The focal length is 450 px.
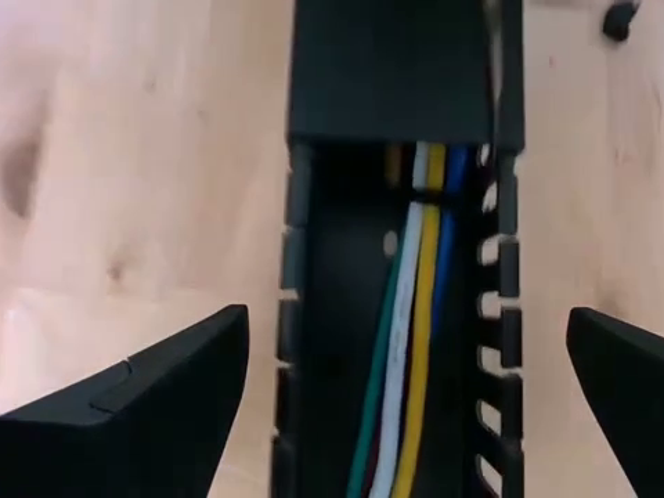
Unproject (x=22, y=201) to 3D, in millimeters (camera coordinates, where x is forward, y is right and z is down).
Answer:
(144, -92, -14)

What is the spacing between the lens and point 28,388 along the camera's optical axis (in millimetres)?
136

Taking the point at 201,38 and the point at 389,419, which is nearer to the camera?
the point at 389,419

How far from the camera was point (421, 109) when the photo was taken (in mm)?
92

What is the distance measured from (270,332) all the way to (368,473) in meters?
0.05

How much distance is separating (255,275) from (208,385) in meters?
0.06

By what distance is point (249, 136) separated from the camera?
0.14 meters

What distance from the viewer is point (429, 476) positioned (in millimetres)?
125

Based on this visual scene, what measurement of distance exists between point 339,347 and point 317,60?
0.08 m

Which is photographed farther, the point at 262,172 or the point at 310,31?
the point at 262,172

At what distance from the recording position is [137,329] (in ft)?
0.45

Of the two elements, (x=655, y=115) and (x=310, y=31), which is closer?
(x=310, y=31)

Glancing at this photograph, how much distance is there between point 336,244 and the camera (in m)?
0.13

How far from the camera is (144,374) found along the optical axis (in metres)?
0.07

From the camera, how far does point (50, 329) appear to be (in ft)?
0.45

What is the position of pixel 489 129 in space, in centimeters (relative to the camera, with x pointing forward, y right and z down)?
(9.1, 3.3, -2.5)

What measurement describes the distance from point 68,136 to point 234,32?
61 mm

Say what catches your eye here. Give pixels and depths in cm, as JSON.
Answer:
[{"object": "matt black plastic slotted duct", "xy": [393, 180], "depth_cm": 13.2}]
